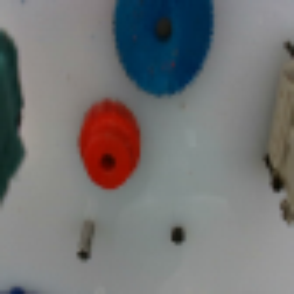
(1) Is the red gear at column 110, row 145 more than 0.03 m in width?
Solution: yep
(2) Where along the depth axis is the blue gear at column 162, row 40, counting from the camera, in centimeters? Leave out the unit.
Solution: 19.9
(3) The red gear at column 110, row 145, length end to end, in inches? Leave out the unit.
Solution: 3.0
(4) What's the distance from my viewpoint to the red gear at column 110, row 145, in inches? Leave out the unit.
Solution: 8.5
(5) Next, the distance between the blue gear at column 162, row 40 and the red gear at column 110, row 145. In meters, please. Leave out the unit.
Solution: 0.094
